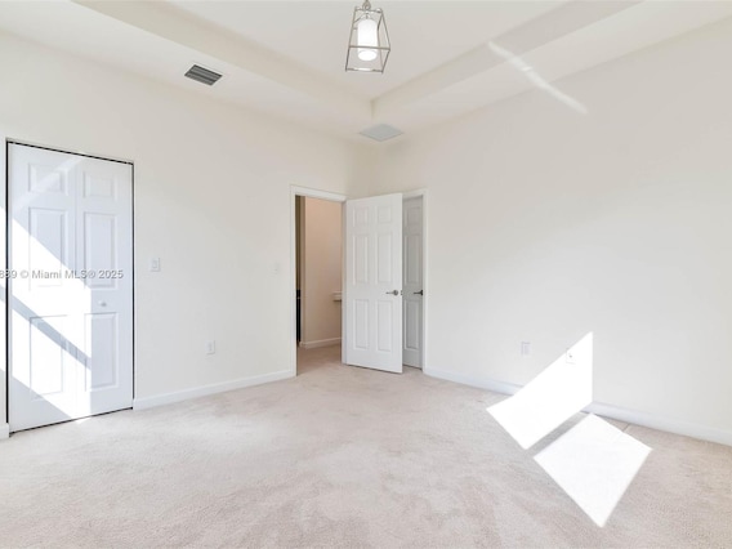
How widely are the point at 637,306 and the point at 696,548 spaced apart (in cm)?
174

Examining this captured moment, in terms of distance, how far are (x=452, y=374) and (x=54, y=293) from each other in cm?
362

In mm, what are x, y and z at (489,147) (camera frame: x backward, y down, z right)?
(-3818, -1278, 1241)

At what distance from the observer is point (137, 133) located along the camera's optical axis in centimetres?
321

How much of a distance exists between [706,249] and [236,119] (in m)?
4.06

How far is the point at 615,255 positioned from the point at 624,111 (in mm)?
1123

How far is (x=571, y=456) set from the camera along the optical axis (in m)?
2.36

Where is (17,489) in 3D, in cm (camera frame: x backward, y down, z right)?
(-203, 113, -184)

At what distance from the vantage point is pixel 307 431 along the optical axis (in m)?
2.77

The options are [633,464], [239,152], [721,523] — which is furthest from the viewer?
[239,152]

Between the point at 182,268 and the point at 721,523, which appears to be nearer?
the point at 721,523

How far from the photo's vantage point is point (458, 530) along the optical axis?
5.52ft

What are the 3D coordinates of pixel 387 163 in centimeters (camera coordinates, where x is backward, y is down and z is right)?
(-488, -143, 27)

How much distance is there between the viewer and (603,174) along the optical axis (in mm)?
3050

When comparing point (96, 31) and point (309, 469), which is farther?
point (96, 31)

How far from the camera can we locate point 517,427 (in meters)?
2.85

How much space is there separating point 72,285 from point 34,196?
0.68m

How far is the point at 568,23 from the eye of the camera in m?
2.64

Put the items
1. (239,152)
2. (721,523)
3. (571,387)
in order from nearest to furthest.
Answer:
(721,523) < (571,387) < (239,152)

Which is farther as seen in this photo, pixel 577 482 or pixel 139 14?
pixel 139 14

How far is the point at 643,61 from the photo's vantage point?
112 inches

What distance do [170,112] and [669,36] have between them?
3.97m

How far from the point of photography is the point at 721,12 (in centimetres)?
244
